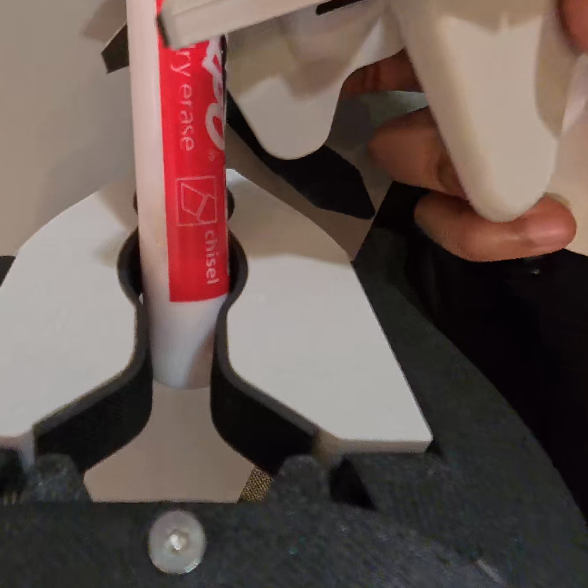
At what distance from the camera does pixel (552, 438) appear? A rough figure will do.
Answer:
29 cm, roughly.
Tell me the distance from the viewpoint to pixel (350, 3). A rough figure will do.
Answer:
Approximately 13 cm.
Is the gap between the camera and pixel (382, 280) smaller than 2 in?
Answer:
No
